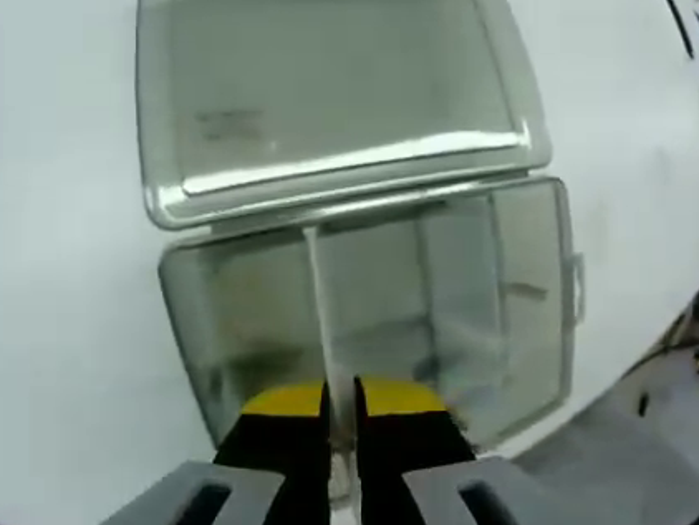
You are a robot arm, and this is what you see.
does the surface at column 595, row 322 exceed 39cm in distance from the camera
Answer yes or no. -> no
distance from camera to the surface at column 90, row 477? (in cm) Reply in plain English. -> The camera is 13.3cm from the surface at column 90, row 477.
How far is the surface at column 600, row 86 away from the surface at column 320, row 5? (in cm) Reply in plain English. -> That's roughly 22.8cm.
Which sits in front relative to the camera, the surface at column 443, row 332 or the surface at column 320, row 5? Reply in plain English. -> The surface at column 320, row 5 is closest.
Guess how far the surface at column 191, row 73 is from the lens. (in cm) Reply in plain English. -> 10.2cm or so.
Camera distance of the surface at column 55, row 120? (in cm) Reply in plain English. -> The camera is 11.1cm from the surface at column 55, row 120.
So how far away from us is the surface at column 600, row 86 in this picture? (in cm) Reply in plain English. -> Maybe 19.9cm.
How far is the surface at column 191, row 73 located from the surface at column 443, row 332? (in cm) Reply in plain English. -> Approximately 15.8cm.
